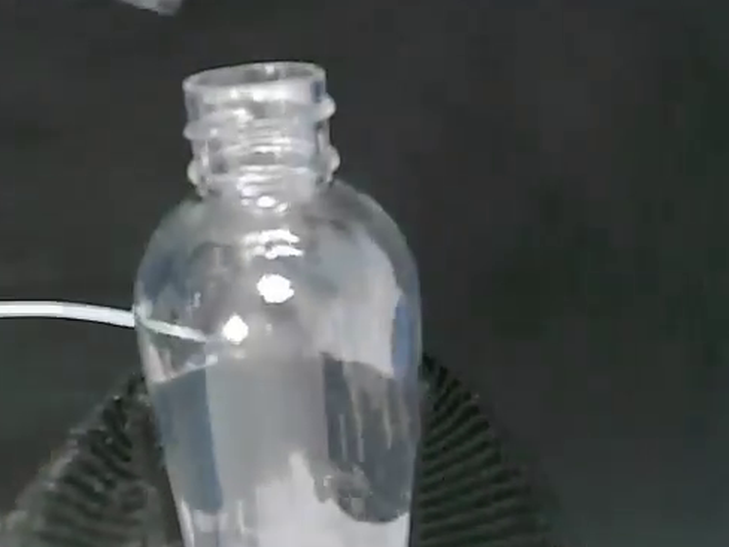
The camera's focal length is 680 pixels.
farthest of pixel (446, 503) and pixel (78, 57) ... pixel (78, 57)
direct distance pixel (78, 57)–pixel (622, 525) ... 250 mm
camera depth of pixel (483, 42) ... 193 mm
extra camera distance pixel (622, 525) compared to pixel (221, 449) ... 158 mm
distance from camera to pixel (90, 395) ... 200 mm
